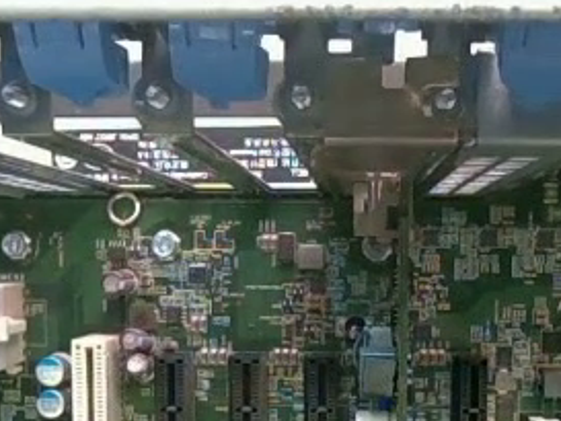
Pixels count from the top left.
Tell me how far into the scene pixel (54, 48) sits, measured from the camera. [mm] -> Its depth is about 108 mm.
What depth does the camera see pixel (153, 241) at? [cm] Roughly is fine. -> Roughly 23 cm.
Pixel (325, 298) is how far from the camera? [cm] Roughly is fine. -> 22 cm, roughly.
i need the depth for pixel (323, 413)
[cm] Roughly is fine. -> The camera is 22 cm from pixel (323, 413).
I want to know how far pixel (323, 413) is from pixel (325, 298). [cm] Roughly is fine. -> About 3 cm.
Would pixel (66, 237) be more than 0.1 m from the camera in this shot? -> yes
